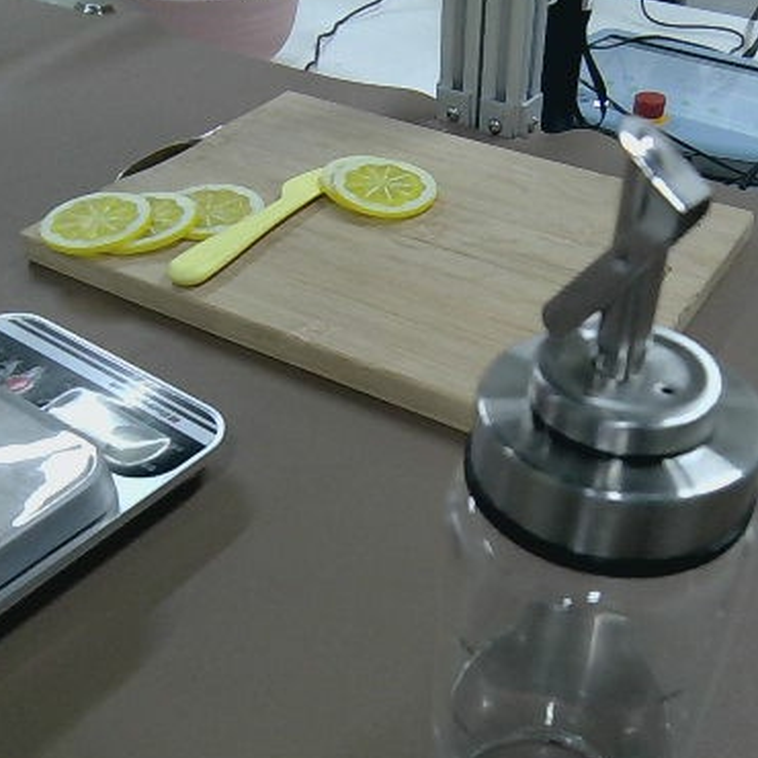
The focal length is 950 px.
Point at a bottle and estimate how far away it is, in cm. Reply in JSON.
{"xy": [605, 488], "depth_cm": 14.9}
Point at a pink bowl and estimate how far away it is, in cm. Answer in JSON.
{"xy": [255, 21], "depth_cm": 91.7}
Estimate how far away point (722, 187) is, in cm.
59.1
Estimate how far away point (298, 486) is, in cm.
38.5
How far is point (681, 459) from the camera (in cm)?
15.2
